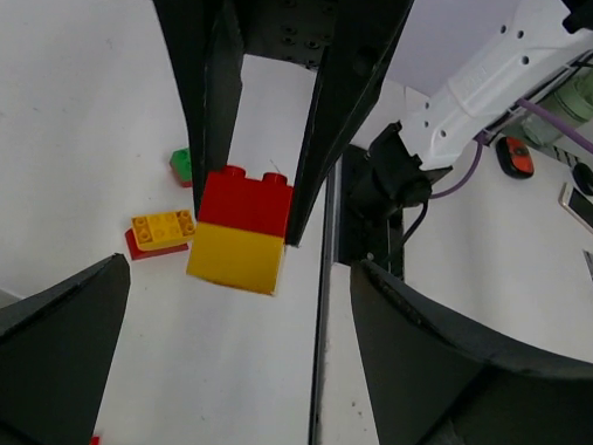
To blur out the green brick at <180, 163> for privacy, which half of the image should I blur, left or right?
left
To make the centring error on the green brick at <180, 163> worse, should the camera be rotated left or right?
right
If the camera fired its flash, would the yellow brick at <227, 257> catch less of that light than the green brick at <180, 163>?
no
